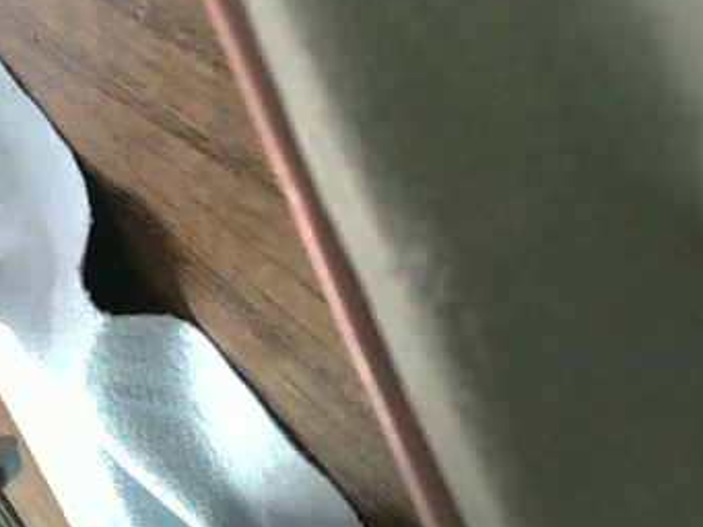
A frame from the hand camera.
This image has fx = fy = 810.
Of the surface at (17, 486) and the surface at (264, 493), which sits deeper in the scene?
=> the surface at (17, 486)
How far is the surface at (223, 83) from the surface at (264, 493)?
=> 0.044 meters
Compute the depth of the surface at (225, 507) in camera coordinates.
=> 0.090 meters
From the camera's point of view, is the surface at (223, 83) more than 0.04 meters away?
=> yes
Estimate the distance from the camera to the surface at (19, 225).
=> 0.104 meters
What is the depth value of the surface at (561, 237)?
=> 0.034 meters
Let me know the depth of the surface at (252, 499).
=> 0.086 meters
